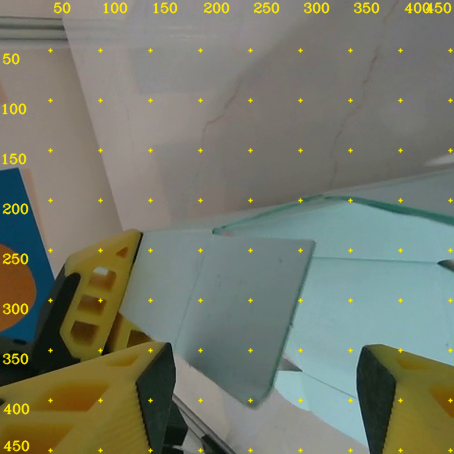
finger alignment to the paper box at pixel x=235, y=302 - 0.008 meters left / 0.015 meters up
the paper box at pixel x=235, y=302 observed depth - 0.092 meters
